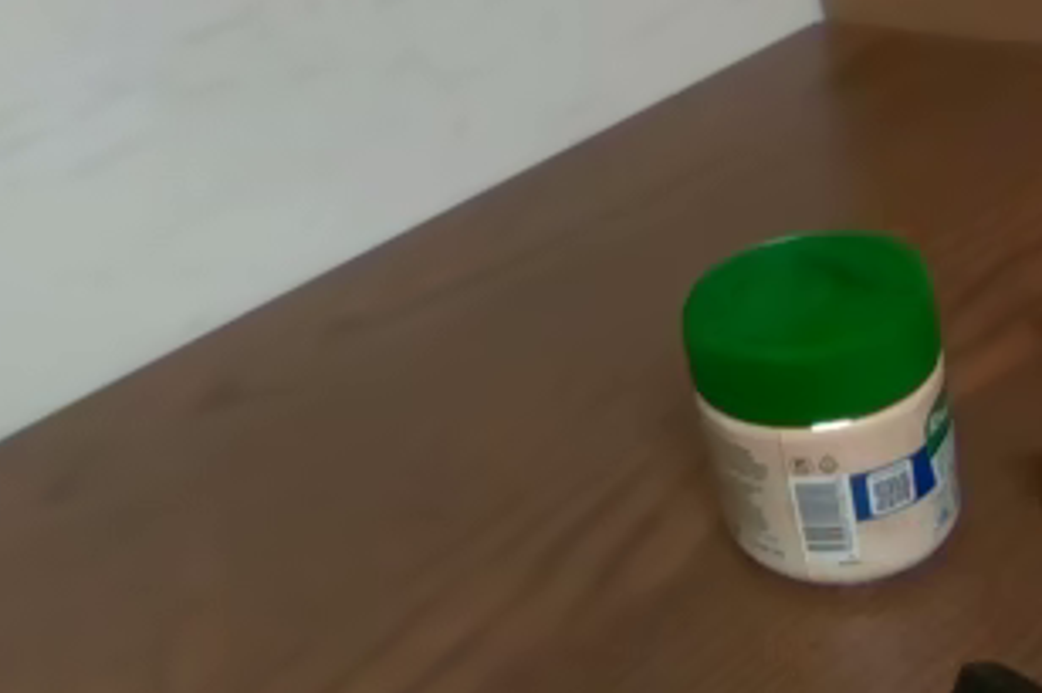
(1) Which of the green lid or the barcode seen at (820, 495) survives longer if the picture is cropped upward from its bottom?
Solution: the green lid
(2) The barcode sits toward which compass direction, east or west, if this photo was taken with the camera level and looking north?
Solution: east
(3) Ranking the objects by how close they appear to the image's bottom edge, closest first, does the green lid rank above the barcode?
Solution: no
